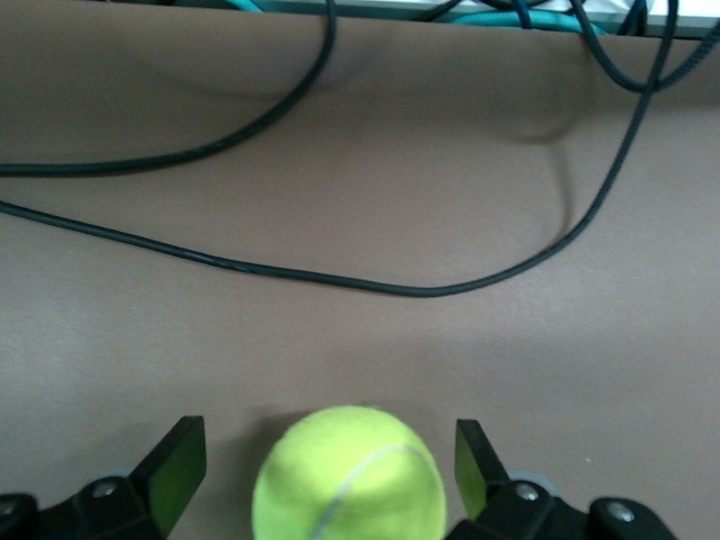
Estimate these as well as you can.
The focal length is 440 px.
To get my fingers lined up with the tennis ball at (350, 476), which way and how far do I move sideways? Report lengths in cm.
0.7 to the right
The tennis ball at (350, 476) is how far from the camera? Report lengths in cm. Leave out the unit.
14.1
